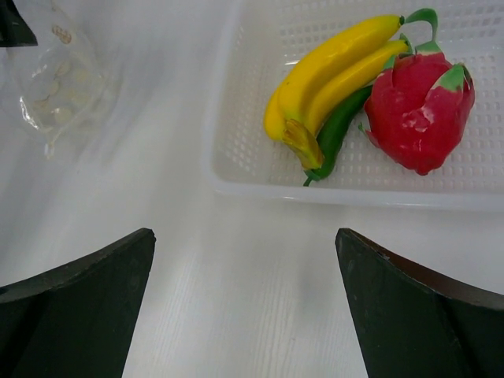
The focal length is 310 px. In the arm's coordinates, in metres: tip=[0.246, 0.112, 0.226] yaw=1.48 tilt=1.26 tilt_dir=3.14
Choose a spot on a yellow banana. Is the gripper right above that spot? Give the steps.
Yellow banana: at (356, 42)
Where the gripper would land: (299, 278)
Offset right in the picture ≈ 0.085 m
Offset up in the picture ≈ 0.235 m
Picture right, in the arm's axes = (cos(yaw), sin(yaw)) = (cos(1.48), sin(1.48)) = (0.091, 0.996)
Picture up, in the arm's axes = (-sin(yaw), cos(yaw)) = (-0.996, 0.091)
Move = offset right × picture right + offset up × picture up = 0.085 × (0.091, 0.996) + 0.235 × (-0.996, 0.091) = (-0.226, 0.106) m
Target = tip + move = (0.246, 0.112) + (-0.226, 0.106) = (0.020, 0.218) m
Distance to move = √((-0.226)² + 0.106²) = 0.250 m
Lined up (within 0.02 m)? 0.250 ≥ 0.02, so no
